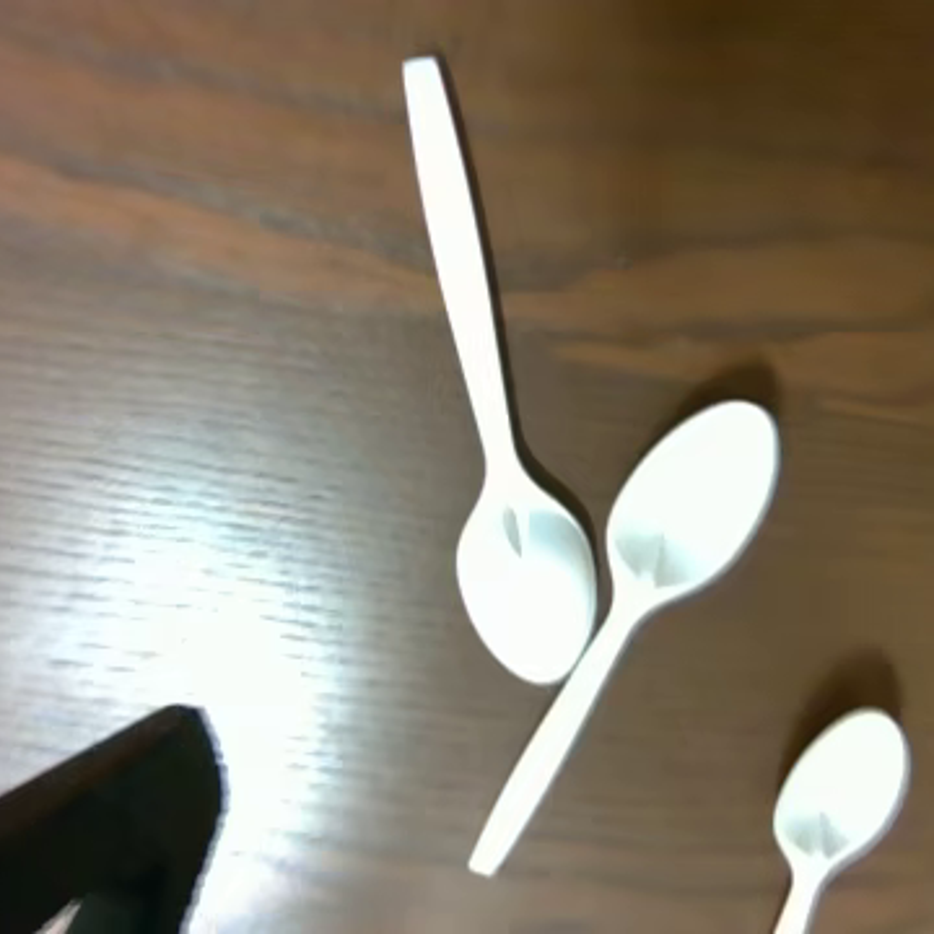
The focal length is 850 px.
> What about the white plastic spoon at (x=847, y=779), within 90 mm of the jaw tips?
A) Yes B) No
B
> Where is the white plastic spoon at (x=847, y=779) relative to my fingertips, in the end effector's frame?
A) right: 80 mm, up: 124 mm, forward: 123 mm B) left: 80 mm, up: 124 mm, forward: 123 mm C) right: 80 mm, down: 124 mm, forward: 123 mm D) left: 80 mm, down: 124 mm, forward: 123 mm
C
